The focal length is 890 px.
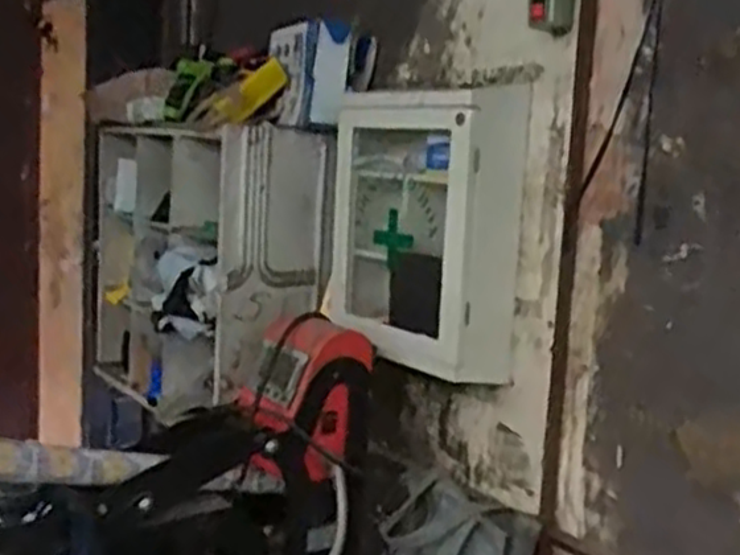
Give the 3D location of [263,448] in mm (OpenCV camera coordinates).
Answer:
(-147, 237, 1231)

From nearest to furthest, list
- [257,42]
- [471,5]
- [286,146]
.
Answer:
[471,5] < [286,146] < [257,42]

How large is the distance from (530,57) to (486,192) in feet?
0.637

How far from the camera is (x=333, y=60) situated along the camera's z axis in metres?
1.437

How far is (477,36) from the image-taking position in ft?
4.326

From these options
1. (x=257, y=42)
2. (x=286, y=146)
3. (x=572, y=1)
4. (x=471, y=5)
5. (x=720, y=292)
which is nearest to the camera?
(x=720, y=292)

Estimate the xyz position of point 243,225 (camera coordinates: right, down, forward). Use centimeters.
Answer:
(-20.4, -8.4, 143.6)

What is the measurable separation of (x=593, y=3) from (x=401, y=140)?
1.068ft

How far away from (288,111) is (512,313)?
507 mm

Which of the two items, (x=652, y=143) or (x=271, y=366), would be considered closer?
(x=652, y=143)

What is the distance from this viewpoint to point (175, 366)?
154.0 centimetres

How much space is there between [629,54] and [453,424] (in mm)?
596

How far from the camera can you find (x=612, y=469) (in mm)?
1188

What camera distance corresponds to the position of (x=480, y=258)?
1253 mm

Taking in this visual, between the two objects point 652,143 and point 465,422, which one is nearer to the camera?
point 652,143

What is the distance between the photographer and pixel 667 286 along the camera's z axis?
3.620ft

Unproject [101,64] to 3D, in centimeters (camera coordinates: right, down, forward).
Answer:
(-81.2, -64.5, 266.3)

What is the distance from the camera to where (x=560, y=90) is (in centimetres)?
121.6

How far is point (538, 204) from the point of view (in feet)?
4.132

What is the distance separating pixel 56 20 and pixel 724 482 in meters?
1.998

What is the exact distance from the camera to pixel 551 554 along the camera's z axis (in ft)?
4.119

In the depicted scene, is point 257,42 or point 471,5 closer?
point 471,5

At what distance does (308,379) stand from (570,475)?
0.379 m
